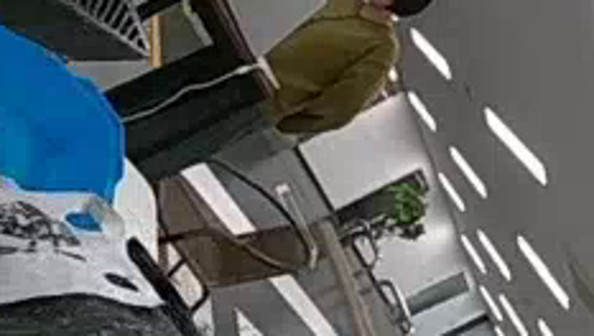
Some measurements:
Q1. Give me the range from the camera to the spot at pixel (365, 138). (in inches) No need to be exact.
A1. 339

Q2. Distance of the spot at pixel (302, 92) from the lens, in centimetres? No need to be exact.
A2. 178

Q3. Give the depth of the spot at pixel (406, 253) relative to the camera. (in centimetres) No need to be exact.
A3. 867

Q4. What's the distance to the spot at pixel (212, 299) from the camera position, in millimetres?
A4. 3158

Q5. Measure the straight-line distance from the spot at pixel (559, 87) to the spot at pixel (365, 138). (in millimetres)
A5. 4517

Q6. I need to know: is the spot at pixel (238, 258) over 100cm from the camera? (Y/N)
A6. Y

